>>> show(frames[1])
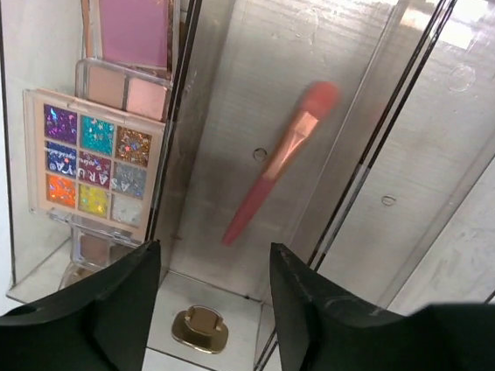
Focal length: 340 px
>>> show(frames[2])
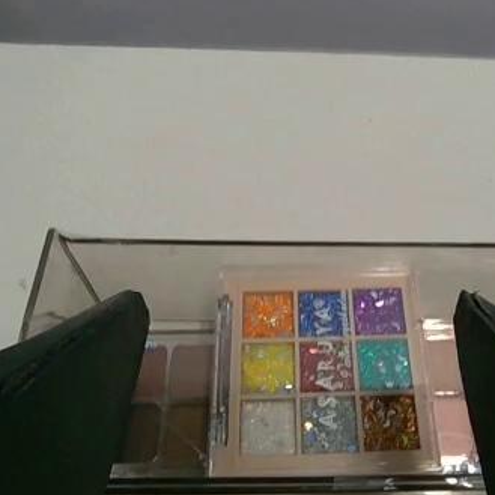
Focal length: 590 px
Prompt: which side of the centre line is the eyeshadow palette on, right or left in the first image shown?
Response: left

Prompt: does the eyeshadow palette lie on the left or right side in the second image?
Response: right

